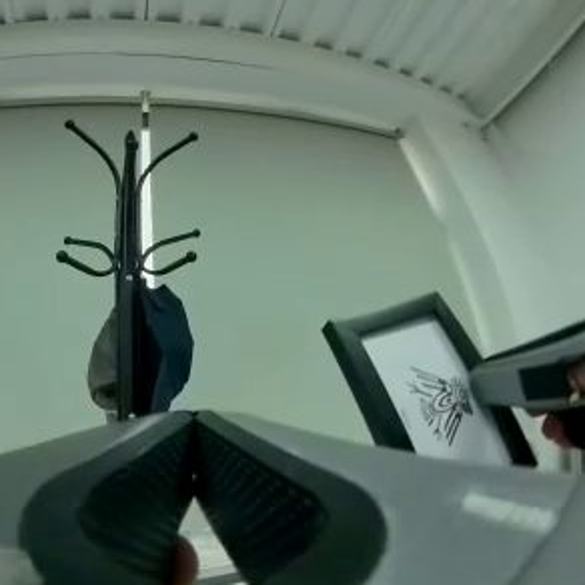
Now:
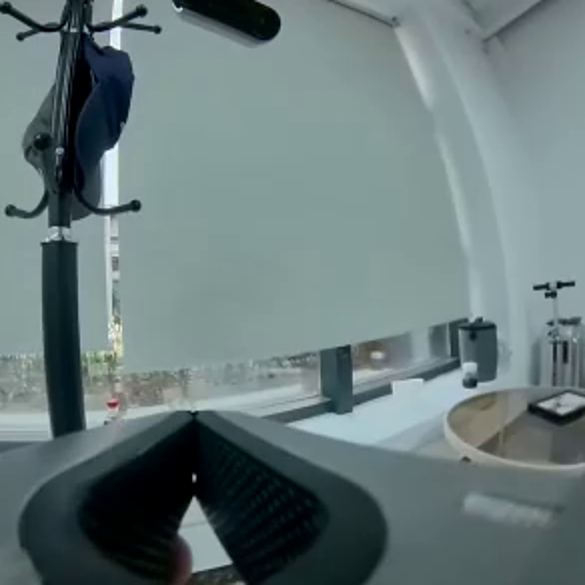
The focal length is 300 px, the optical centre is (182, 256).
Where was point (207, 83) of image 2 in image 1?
[231, 233]
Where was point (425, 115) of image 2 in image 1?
[434, 221]
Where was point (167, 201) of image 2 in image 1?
[201, 360]
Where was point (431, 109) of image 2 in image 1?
[439, 214]
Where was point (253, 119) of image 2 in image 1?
[276, 266]
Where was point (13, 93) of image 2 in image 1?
[49, 251]
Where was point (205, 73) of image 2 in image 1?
[228, 222]
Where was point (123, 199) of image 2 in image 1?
hidden
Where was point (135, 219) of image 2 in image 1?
hidden
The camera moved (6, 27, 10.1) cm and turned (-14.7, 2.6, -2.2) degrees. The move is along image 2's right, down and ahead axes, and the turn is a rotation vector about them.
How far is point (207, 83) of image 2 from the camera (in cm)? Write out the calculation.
In image 1: (231, 233)
Lens distortion: too large to triangulate
Depth ≈ 105.3 cm
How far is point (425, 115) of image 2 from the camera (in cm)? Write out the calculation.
In image 1: (434, 221)
Lens distortion: too large to triangulate
Depth ≈ 131.4 cm
